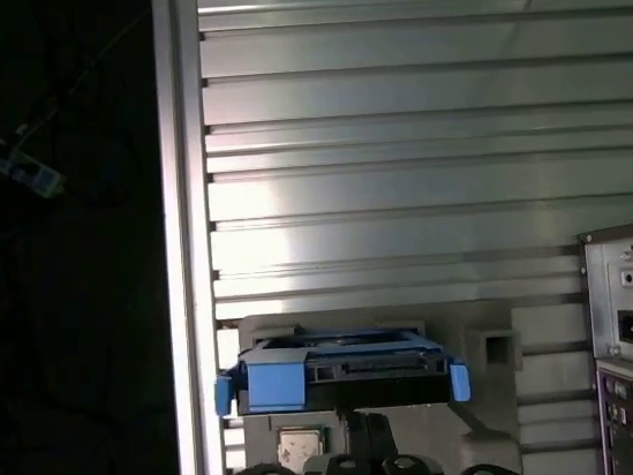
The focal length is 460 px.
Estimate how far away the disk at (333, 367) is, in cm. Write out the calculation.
Real size: about 11.2 cm
Endpoints: (222, 375), (458, 360)
Apparent size = sqrt((458 - 222)^2 + (375 - 360)^2) = 236 px
Depth = focal length * real size / apparent size = 460 * 11.2 / 236 = 21.8 cm
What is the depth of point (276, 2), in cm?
38.0
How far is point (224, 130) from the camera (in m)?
0.376
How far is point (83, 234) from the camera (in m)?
1.191
